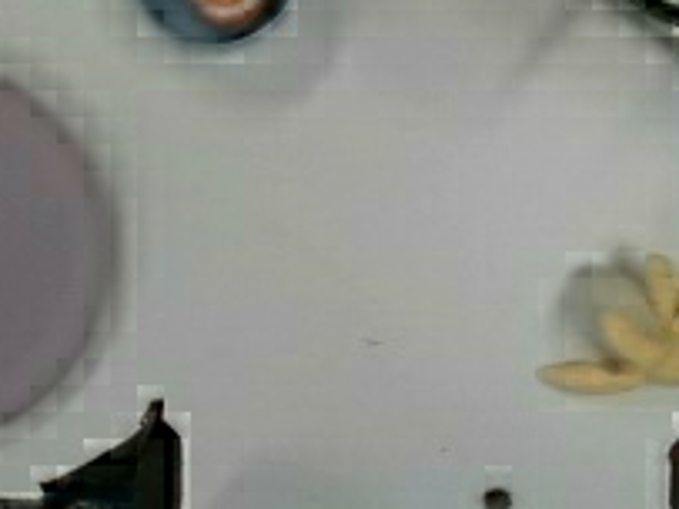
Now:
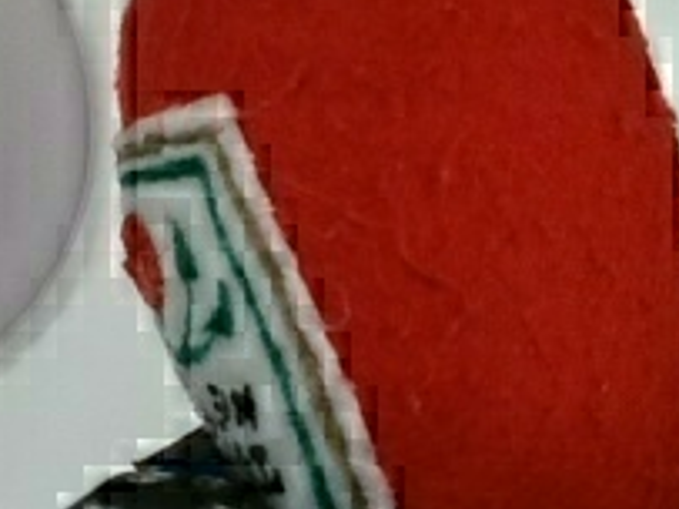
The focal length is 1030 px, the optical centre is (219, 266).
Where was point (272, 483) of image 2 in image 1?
moved
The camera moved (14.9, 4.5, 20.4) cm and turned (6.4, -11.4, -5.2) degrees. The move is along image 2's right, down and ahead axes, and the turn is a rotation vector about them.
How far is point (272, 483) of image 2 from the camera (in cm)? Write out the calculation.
Match in image 1: it moved, so can't triangulate
Depth by eye ≈ 12.2 cm
